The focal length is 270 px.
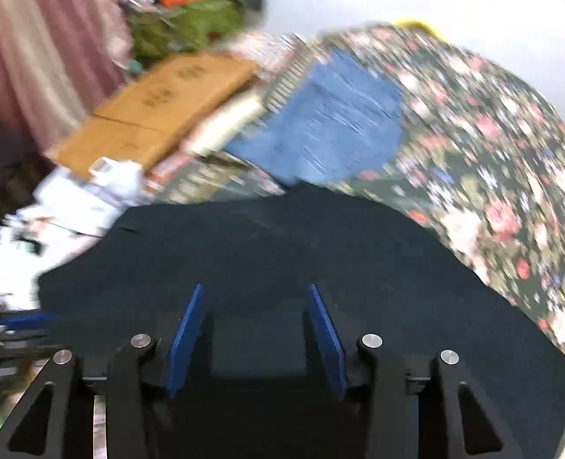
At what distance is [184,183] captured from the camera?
0.350 metres

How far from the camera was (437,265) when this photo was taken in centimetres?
18.5

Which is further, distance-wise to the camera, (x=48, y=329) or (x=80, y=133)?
(x=80, y=133)

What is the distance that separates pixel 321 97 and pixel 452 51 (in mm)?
458

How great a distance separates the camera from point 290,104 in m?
0.434

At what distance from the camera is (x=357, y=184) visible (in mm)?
282

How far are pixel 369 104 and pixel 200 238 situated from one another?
0.396 m

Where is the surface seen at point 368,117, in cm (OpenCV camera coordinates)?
(15.7, -19.7, 43.9)

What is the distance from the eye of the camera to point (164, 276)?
20.5 cm

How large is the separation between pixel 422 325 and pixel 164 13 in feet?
5.073

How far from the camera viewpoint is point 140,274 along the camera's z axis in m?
0.210

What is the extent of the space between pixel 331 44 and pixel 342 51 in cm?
6.3

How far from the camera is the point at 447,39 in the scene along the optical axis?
88.0cm

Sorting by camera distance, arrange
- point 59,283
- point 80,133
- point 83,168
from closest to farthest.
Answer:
point 59,283 → point 83,168 → point 80,133

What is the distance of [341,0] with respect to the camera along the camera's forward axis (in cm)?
97.6

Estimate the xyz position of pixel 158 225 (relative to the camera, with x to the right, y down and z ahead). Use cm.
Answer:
(-12.8, -0.4, 26.0)

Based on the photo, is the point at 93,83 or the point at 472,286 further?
the point at 93,83
